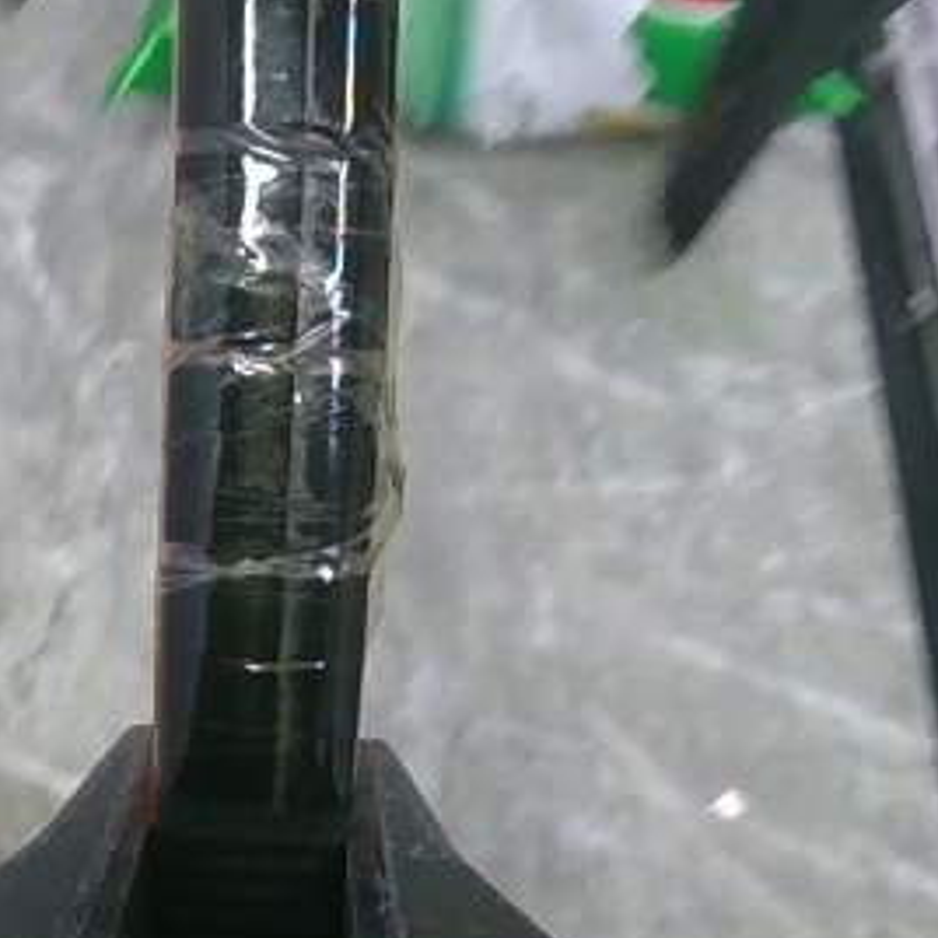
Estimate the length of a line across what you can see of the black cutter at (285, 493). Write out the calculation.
Real size ≈ 1.8 cm
Edges: (164, 490), (391, 497)
Apparent size = √((391 - 164)² + (497 - 490)²) = 227 px
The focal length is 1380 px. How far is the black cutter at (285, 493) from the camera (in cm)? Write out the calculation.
Distance = focal length · real size / apparent size = 1380 · 1.8 / 227 = 10.9 cm
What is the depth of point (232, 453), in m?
0.10
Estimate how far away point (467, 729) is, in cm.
44.7
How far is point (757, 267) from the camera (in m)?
0.53
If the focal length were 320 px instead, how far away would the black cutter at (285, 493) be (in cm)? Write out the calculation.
Distance = focal length · real size / apparent size = 320 · 1.8 / 227 = 2.5 cm
